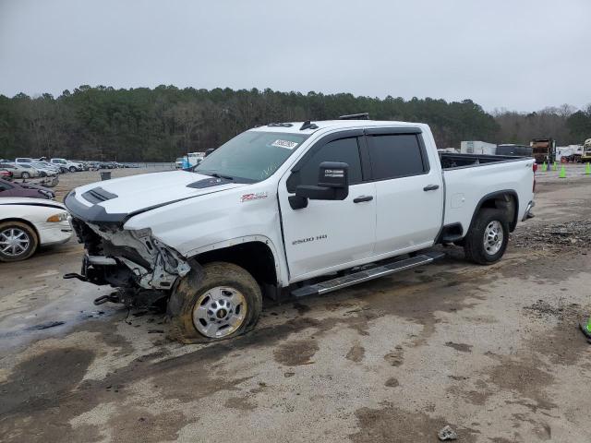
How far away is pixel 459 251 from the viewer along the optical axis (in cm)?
746

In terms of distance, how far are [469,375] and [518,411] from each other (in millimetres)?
509

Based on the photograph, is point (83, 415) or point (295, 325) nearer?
point (83, 415)

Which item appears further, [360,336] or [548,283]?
[548,283]

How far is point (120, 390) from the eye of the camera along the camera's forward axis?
363 cm

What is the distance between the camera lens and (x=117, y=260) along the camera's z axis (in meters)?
4.34

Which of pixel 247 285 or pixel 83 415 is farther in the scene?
pixel 247 285

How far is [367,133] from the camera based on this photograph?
520cm

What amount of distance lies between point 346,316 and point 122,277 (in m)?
2.21

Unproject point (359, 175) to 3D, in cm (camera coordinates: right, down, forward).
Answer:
(65, -46, 501)

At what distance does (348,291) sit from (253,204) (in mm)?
2073

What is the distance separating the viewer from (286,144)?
4836 millimetres

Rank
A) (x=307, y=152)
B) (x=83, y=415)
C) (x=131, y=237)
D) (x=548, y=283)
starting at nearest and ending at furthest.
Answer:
(x=83, y=415)
(x=131, y=237)
(x=307, y=152)
(x=548, y=283)

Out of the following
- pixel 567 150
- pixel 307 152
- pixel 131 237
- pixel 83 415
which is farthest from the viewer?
pixel 567 150

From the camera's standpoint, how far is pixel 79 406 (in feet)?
11.3

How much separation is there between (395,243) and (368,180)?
2.65 ft

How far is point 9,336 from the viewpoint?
4.71 m

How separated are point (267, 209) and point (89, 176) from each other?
1653 inches

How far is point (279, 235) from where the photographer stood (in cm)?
442

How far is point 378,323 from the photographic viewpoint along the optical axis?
15.7 feet

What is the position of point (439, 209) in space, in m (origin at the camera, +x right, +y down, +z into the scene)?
(1.67, -0.14, 5.72)

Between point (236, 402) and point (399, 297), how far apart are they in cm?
266

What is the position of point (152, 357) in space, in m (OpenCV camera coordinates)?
(-1.20, 1.15, 4.15)
